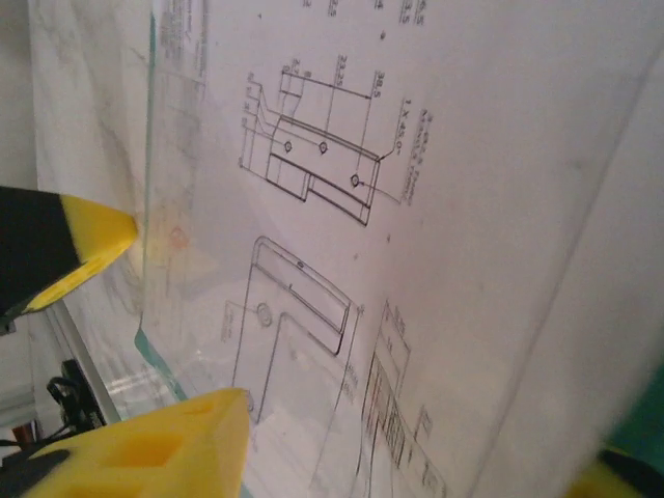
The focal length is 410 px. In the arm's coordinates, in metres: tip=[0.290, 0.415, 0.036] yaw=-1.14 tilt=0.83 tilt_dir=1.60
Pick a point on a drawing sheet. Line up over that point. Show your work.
Drawing sheet: at (377, 171)
Going straight down, the gripper lands at: (389, 382)
Error right in the picture: about -0.004 m
Error up in the picture: about 0.054 m
Picture right, in the arm's axes = (cos(yaw), sin(yaw)) = (cos(-1.14), sin(-1.14)) = (0.418, -0.909)
Picture up, in the arm's axes = (-sin(yaw), cos(yaw)) = (0.909, 0.418)
Move = error right * picture right + error up * picture up = -0.004 * (0.418, -0.909) + 0.054 * (0.909, 0.418) = (0.047, 0.026) m
Goal = tip + move = (0.290, 0.415) + (0.047, 0.026) = (0.337, 0.441) m
Distance to move = sqrt(0.047^2 + 0.026^2) = 0.054 m
Lined up already (within 0.02 m)? 0.054 >= 0.02, so no
